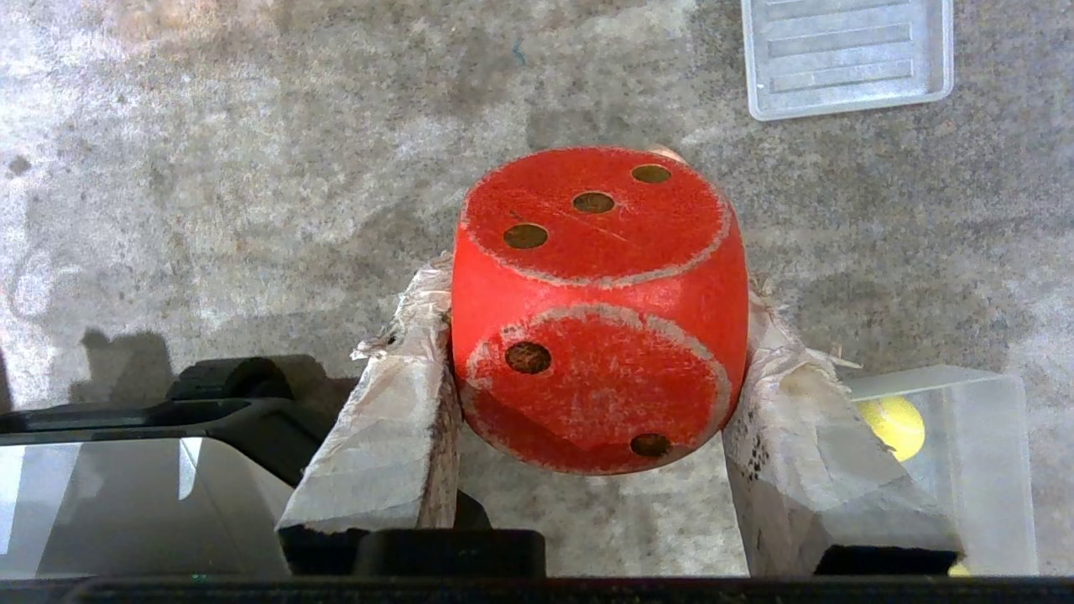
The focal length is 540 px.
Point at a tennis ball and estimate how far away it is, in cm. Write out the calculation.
Position in the image: (894, 424)
Opposite edges: (877, 399), (920, 450)
Apparent size = sqrt((920 - 877)^2 + (450 - 399)^2) = 67 px
Actual size ≈ 5.9 cm
Distance from the camera = focal length * actual size / apparent size = 540 * 5.9 / 67 = 47.6 cm
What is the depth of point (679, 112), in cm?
53.0
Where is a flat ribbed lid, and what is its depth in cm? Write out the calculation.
Position in the image: (847, 54)
Opposite edges: (745, 60), (953, 56)
Apparent size = sqrt((953 - 745)^2 + (60 - 56)^2) = 208 px
Actual size ≈ 18.8 cm
Distance from the camera = focal length * actual size / apparent size = 540 * 18.8 / 208 = 48.8 cm
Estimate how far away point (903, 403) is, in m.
0.51
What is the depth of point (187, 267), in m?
0.59
